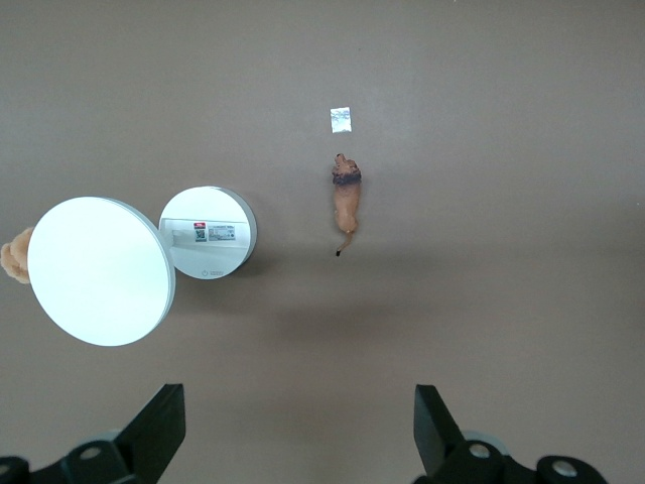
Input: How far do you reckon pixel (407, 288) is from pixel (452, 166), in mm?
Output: 170 millimetres
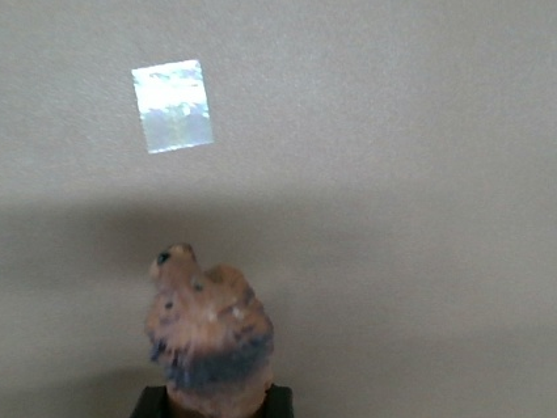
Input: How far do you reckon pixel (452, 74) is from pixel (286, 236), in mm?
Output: 88 millimetres
